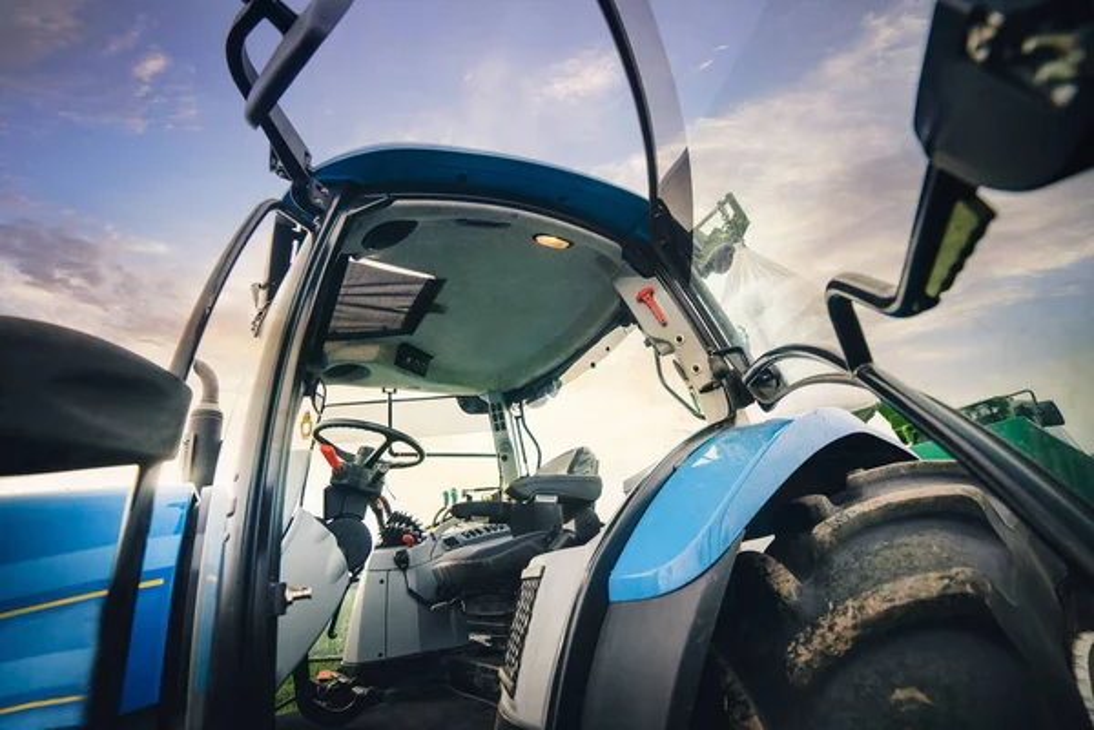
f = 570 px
the steering wheel @ column 380, row 451 real-world length = 0.45m
which farther the seat cushion @ column 487, row 563 or the steering wheel @ column 380, row 451 = the steering wheel
